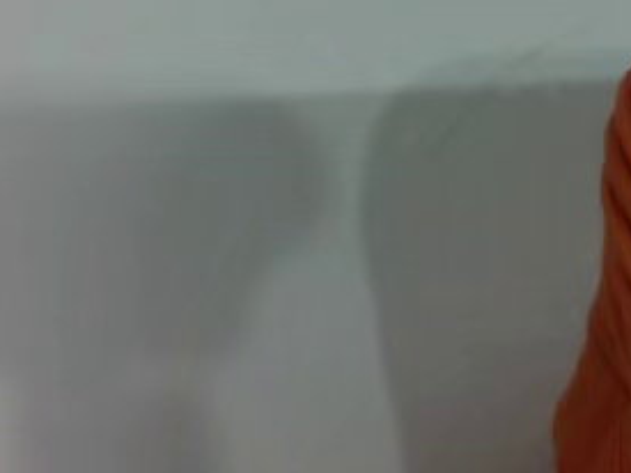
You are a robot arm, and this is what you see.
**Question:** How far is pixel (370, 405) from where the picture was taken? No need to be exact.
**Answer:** Approximately 279 millimeters.

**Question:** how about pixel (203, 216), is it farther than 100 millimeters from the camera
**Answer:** Yes.

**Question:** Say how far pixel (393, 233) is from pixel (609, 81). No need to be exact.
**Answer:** Approximately 67 millimeters.

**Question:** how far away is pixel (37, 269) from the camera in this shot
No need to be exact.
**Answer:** Approximately 276 millimeters.

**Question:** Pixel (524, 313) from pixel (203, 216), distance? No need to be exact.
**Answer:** Approximately 70 millimeters.

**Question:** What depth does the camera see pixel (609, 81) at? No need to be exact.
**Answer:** Approximately 318 millimeters.

